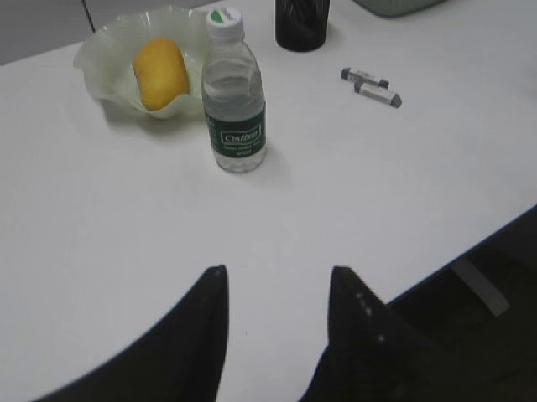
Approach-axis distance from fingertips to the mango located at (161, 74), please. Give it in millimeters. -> The mango located at (161, 74): 407 mm.
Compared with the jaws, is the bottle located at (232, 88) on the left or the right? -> Left, that's it.
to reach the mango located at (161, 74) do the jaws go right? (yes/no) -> no
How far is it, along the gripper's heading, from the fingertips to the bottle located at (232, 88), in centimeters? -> The bottle located at (232, 88): 28 cm.
